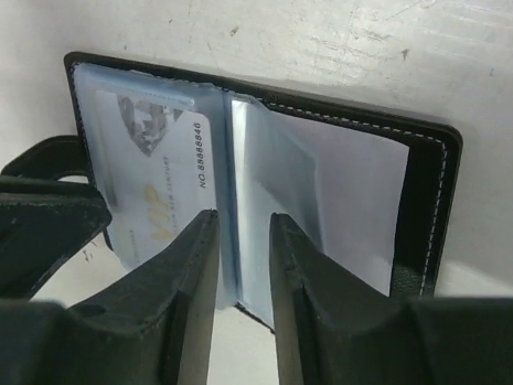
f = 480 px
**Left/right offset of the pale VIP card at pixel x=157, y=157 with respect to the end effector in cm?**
3.3 centimeters to the left

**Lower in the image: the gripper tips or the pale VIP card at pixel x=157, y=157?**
the gripper tips

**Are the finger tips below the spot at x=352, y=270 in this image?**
no

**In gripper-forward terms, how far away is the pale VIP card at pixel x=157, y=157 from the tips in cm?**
3.7 centimeters

